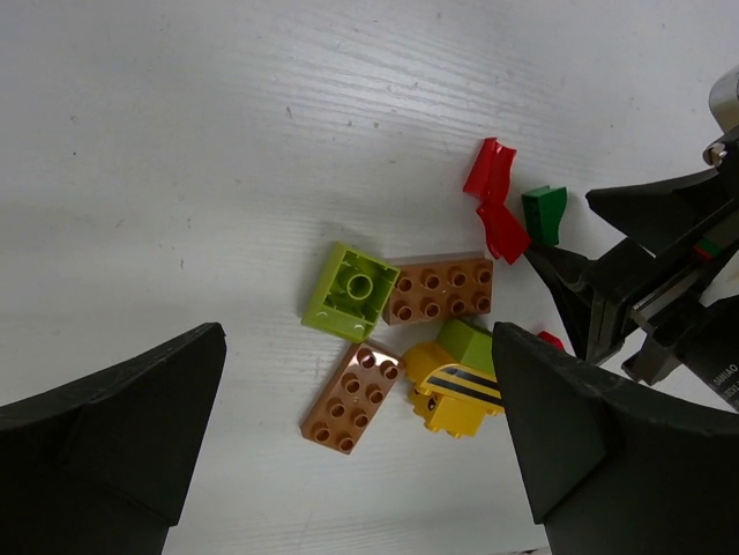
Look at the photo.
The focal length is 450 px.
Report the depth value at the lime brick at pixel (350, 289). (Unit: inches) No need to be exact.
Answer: 9
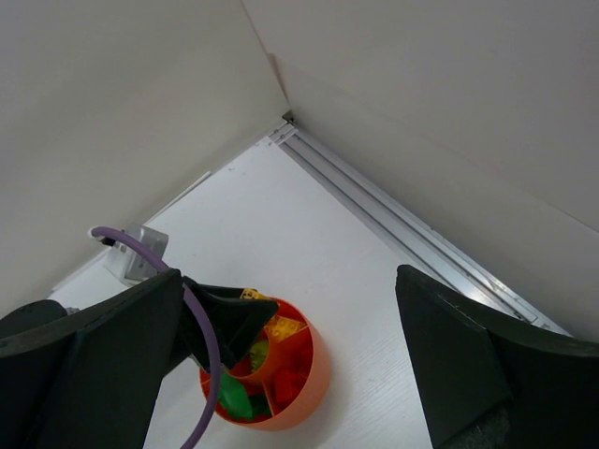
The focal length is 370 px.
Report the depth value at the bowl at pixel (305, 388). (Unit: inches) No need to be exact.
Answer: 15
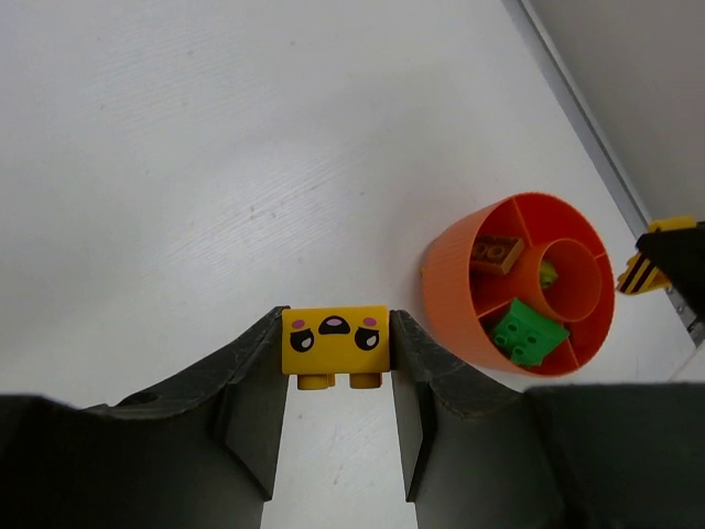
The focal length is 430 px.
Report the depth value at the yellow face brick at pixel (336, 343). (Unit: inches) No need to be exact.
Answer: 5
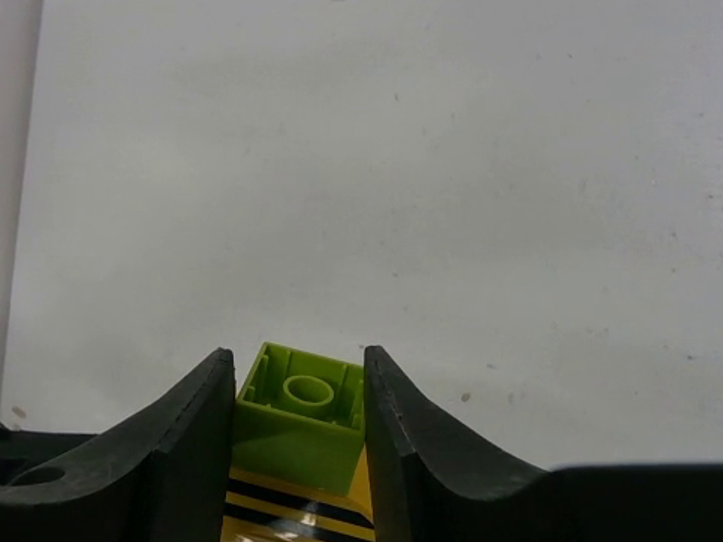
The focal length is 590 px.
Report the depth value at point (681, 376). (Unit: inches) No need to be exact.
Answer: 10
